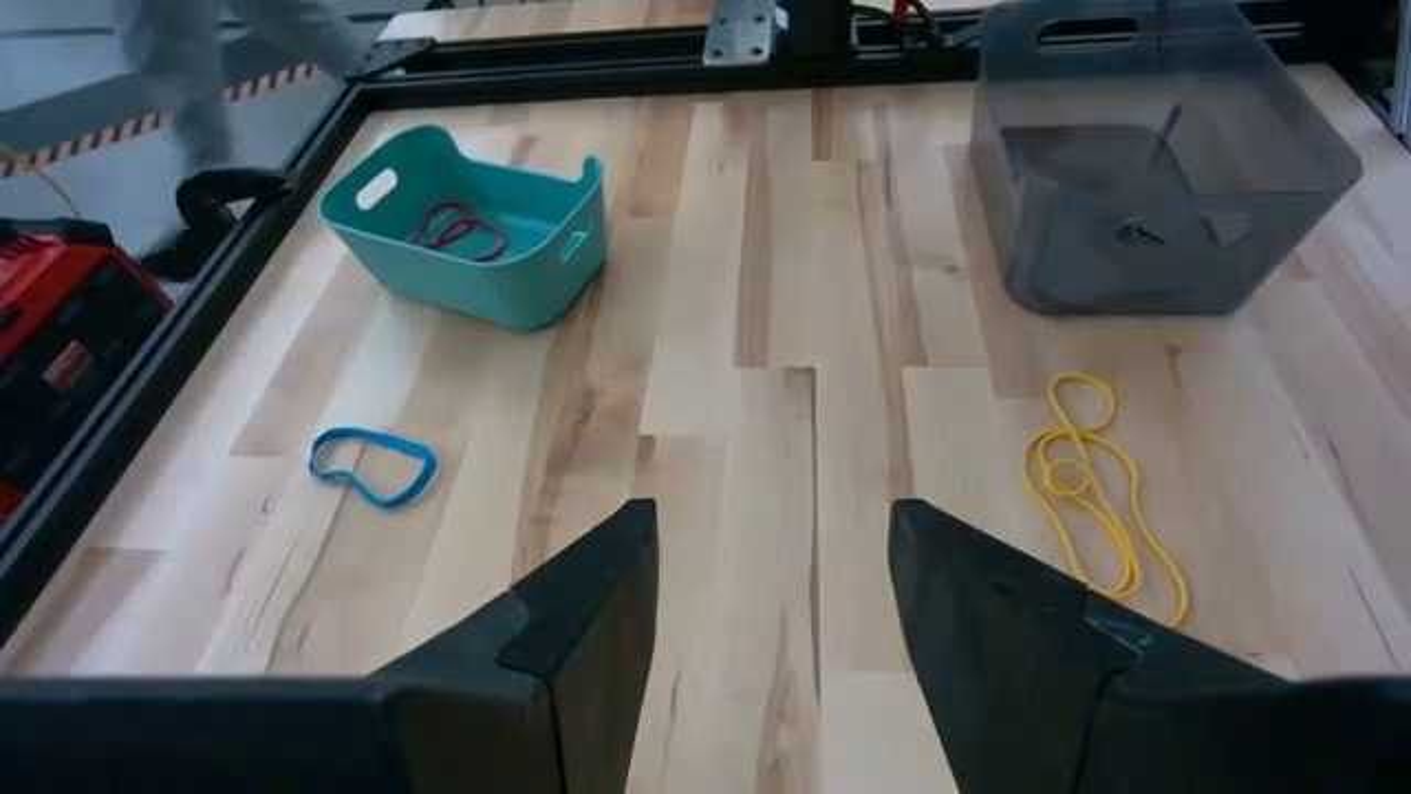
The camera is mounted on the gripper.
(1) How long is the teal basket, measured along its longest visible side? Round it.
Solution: 17 centimetres, roughly.
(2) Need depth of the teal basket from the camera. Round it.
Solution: It's about 37 centimetres away.
